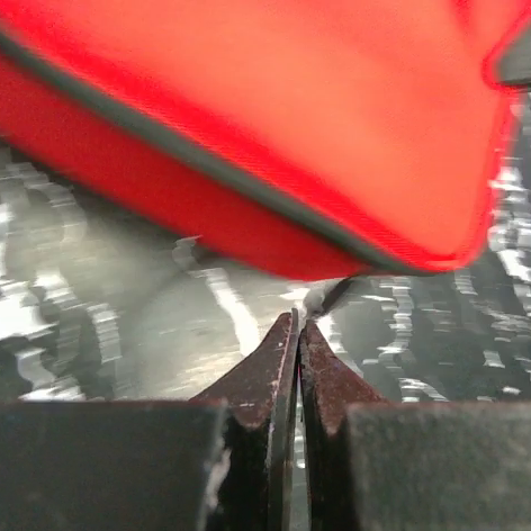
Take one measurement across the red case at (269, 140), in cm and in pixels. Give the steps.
Actual size ≈ 21.5 cm
Edge pixels: (10, 140), (506, 140)
Size in the image = 506 - 10 = 496 px
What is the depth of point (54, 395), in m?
0.194
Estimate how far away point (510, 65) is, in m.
0.207
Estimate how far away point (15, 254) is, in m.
0.189
